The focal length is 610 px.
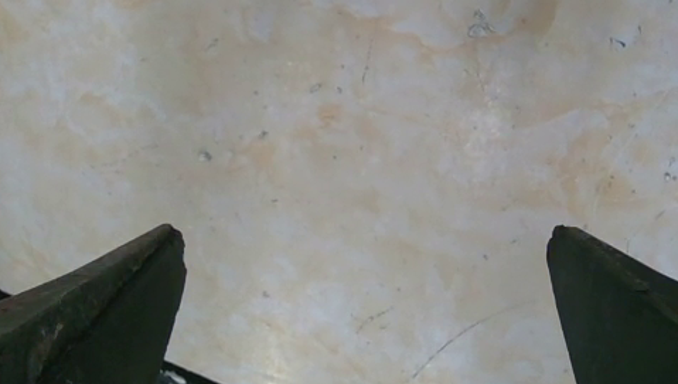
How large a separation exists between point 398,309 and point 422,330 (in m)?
0.017

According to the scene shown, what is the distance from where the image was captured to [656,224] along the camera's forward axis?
0.258 m

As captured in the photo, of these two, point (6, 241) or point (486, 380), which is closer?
point (486, 380)

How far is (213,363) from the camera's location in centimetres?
41.7

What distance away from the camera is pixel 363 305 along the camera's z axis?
13.58 inches

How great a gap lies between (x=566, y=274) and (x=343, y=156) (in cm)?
18.6

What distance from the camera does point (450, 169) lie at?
289mm

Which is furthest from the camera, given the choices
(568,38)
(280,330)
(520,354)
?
(280,330)

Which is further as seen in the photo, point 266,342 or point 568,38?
point 266,342

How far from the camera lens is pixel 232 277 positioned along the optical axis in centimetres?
37.8

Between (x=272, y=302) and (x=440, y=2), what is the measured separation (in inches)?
8.01

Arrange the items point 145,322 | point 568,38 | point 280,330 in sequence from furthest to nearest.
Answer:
point 280,330 > point 568,38 > point 145,322

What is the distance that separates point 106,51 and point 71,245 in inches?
5.87

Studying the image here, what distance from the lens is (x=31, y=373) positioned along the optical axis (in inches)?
3.43

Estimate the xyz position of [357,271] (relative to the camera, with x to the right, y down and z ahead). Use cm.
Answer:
(1.1, 4.3, 33.7)

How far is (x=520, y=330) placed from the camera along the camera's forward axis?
12.15 inches

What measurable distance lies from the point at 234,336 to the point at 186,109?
148mm

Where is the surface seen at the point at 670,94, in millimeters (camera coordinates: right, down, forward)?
(134, -39, 234)

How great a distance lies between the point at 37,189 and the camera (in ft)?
1.385

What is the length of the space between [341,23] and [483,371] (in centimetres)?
19.6

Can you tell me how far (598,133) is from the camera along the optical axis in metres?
0.253

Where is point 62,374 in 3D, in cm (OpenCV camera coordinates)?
(-4.1, 2.7, 9.5)

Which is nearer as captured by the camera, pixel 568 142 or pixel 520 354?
pixel 568 142
